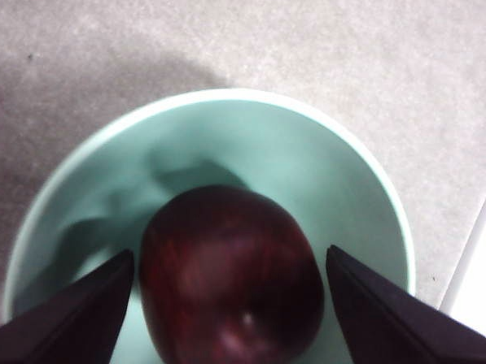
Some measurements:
Robot, how far are your fingertips from the plum at (229, 279) in mm? No need to be exact. Just the number.
31

